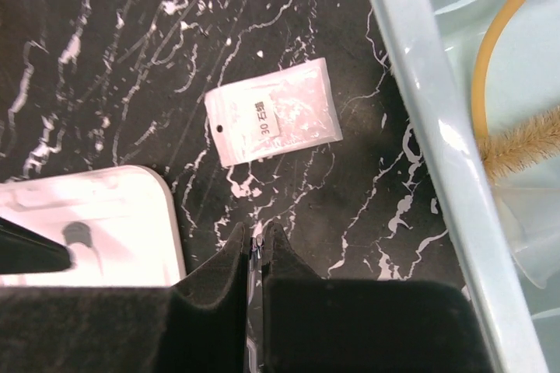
1. To stop the small brush near (559, 130) from being pushed sideways into the white packet near (271, 110), which side of the small brush near (559, 130) should a stopper go on, left or right, as the camera sees it?
left
2. After rotating this photo by 360 degrees, is the white packet near (271, 110) to the left or right of the small brush near (559, 130)?
left
